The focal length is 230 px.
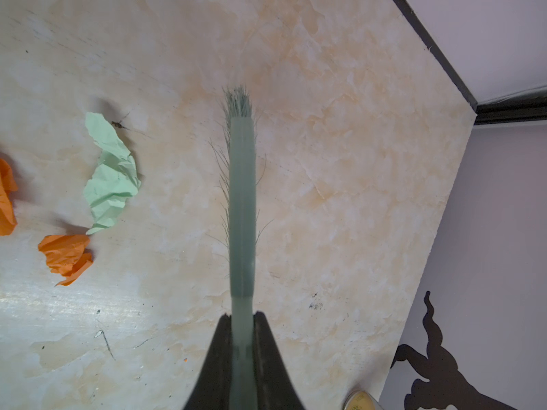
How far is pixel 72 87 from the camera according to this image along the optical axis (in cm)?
15.6

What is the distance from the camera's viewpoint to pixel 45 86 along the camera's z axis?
147 millimetres

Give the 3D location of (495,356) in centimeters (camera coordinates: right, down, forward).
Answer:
(37.3, 24.2, 46.3)

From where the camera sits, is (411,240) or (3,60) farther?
(411,240)

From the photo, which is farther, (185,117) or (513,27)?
(513,27)

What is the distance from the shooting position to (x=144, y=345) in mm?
224

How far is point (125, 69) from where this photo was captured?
0.569 ft

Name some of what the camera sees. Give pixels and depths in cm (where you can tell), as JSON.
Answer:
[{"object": "green scrap", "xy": [111, 173], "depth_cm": 17.9}, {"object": "small orange scrap", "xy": [67, 256], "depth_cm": 16.2}, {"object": "brush", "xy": [242, 199]}]

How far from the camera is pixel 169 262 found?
0.223 meters

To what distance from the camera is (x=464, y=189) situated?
0.558m

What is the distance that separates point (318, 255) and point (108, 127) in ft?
0.943

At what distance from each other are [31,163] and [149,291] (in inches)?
5.62

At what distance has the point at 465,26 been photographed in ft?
1.324

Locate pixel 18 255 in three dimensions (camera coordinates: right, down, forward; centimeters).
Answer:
(-20.1, 3.8, 15.7)

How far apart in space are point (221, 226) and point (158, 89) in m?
0.140

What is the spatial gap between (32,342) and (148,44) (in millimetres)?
257

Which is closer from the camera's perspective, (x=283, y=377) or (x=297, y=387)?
(x=283, y=377)

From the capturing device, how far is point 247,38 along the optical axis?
0.743 ft
